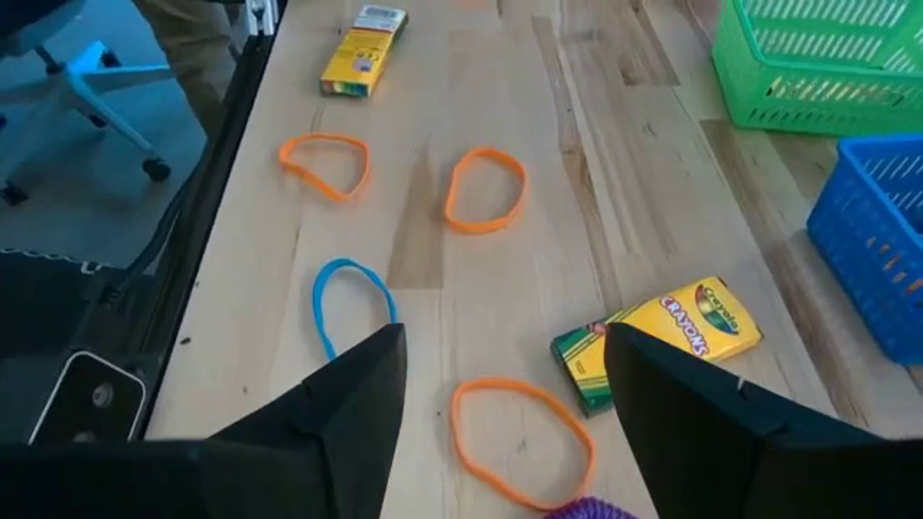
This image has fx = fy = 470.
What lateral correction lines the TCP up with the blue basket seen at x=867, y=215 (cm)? About 18.2 cm to the right.
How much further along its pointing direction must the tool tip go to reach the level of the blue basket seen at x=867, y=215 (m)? Looks like 0.122 m.
